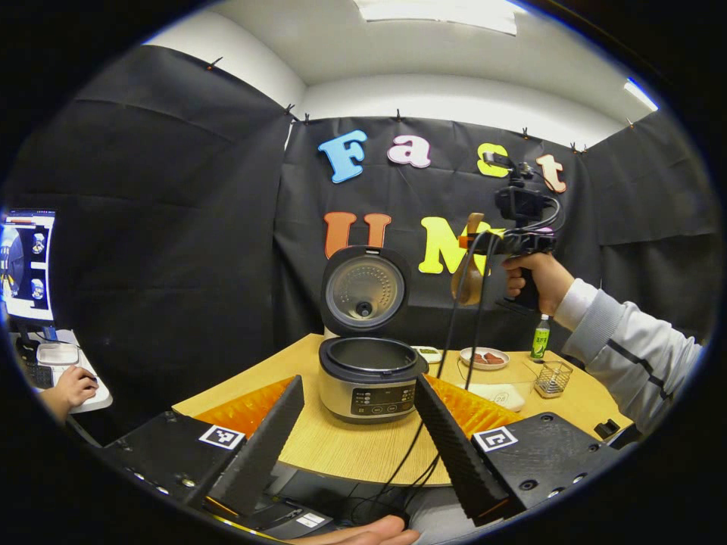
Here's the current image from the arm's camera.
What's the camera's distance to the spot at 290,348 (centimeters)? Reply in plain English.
Looking through the camera, the spot at 290,348 is about 79.5 centimeters away.

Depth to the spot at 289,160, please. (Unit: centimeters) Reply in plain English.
The spot at 289,160 appears at a camera distance of 111.9 centimeters.

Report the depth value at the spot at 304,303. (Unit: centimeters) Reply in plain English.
Seen from the camera, the spot at 304,303 lies at a depth of 112.2 centimeters.

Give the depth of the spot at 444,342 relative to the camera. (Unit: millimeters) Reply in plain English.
The depth of the spot at 444,342 is 1009 millimeters.

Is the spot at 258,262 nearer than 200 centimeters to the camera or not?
yes

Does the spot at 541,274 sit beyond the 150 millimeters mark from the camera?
yes

